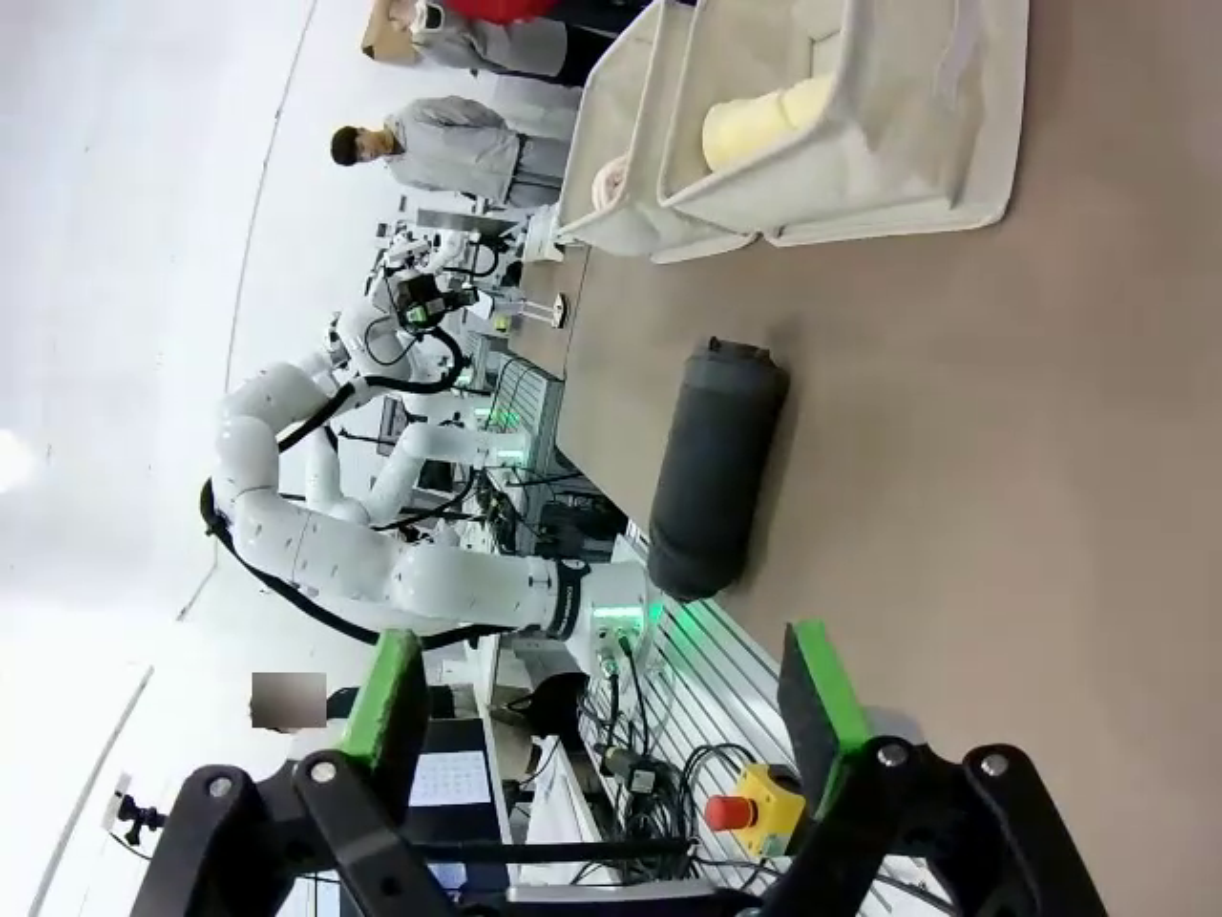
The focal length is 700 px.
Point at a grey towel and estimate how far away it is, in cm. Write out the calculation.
Location: (716, 469)
Edge pixels: (681, 601), (746, 343)
Size in pixels = sqrt((746 - 681)^2 + (601 - 343)^2) = 266 px
Real size ≈ 21.0 cm
Depth = focal length * real size / size in pixels = 700 * 21.0 / 266 = 55.3 cm
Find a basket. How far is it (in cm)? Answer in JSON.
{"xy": [898, 119], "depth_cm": 29.7}
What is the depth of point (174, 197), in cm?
351.5
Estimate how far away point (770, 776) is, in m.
0.675
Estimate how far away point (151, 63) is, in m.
3.238
